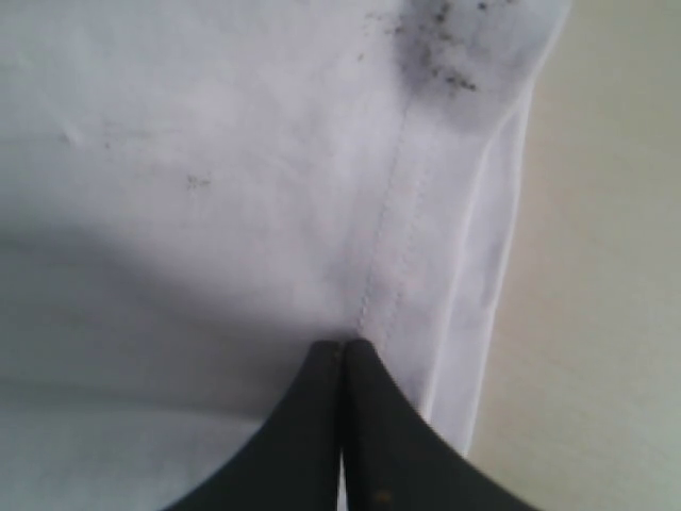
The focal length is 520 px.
Which one is deeper in the image, the spot at pixel x=316, y=422 or the table @ x=607, y=267?
The table @ x=607, y=267
Find the distance between the spot at pixel x=619, y=78 and the camera. Roughly is fine.
5 inches
Estimate the camera's range to the spot at pixel x=637, y=318. Roughly is fine.
5 inches
Find the distance between the spot at pixel x=154, y=99 and the camera. Roughly is fine.
5 inches
Camera distance of the spot at pixel x=660, y=298? Roughly is fine.
5 inches
distance from camera to the spot at pixel x=468, y=272? Roughly is fine.
5 inches
